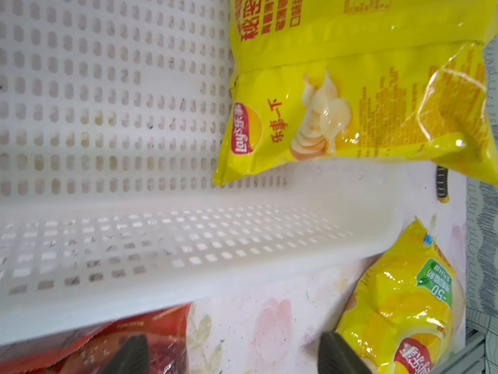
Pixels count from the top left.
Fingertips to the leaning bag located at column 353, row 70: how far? approximately 0.173 meters
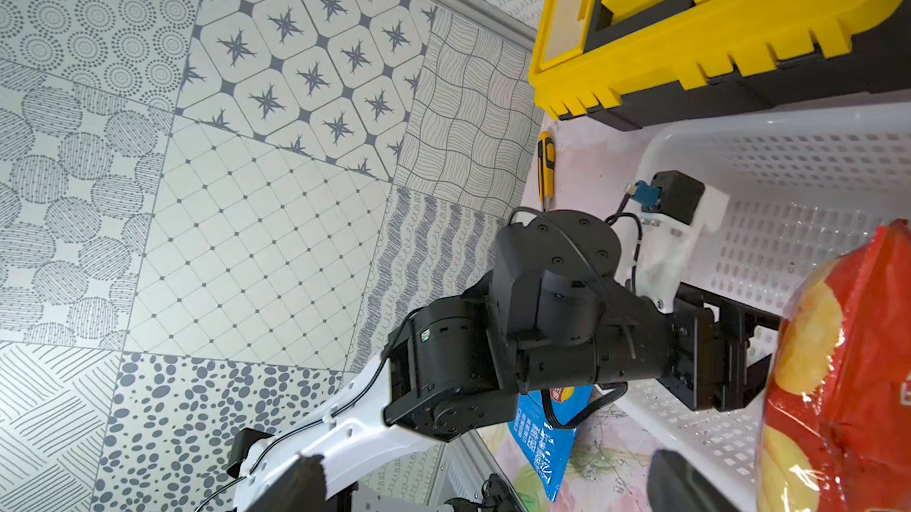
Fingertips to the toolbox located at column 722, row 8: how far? approximately 0.332 meters
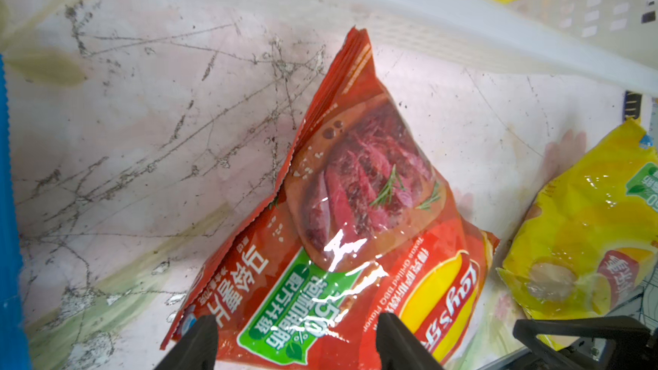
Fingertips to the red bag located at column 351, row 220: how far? approximately 0.050 meters
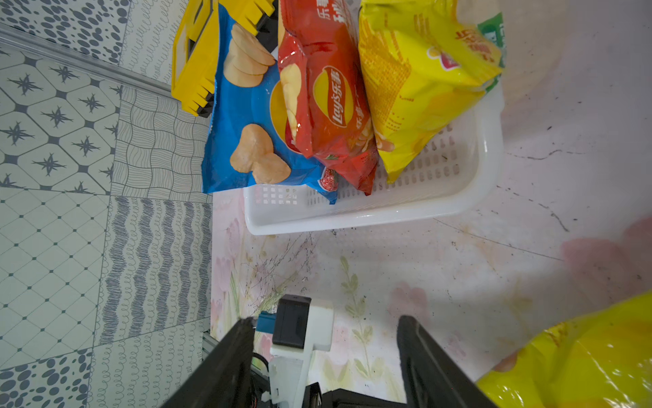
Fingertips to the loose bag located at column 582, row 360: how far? approximately 0.177 meters
